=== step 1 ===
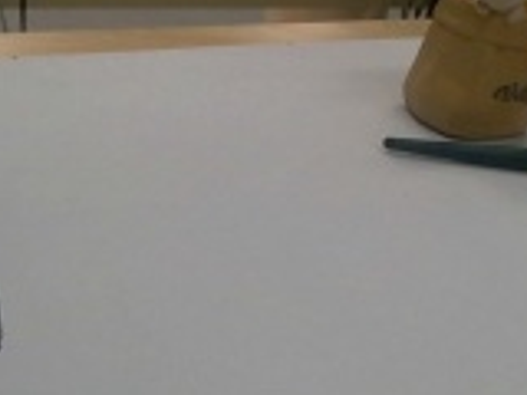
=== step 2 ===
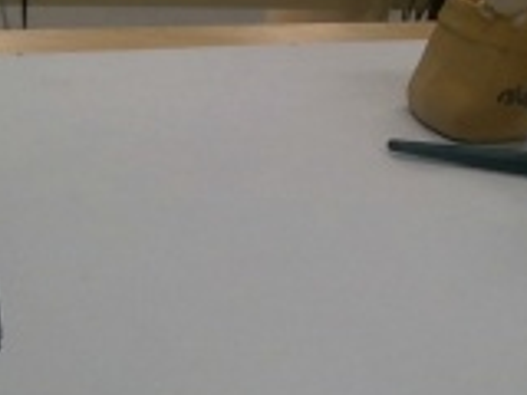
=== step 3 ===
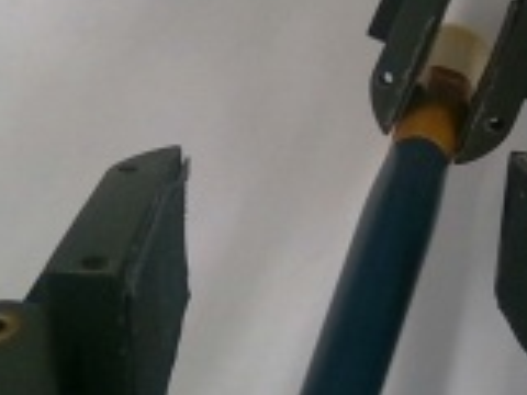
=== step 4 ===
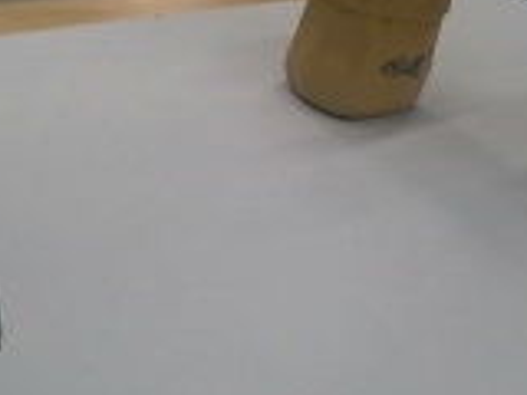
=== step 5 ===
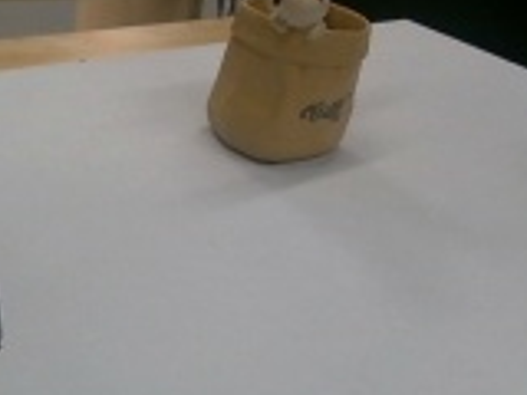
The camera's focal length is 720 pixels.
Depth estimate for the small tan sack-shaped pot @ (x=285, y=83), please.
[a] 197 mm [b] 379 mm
b
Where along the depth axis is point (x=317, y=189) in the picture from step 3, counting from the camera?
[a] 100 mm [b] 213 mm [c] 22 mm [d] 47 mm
b
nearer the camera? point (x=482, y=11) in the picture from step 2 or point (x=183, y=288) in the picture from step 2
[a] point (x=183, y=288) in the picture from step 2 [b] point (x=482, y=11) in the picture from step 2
a
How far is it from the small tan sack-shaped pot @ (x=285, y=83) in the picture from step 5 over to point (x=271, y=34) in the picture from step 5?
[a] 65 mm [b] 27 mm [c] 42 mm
b
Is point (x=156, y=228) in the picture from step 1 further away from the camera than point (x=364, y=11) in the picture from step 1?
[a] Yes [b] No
b
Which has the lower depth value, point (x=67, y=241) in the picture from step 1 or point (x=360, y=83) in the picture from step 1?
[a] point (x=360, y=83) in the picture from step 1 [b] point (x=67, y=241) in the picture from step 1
b
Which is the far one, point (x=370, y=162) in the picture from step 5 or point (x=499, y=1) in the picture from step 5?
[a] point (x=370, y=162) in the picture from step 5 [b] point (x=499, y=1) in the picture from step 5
b
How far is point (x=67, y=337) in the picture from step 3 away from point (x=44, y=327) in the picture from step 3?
4 mm
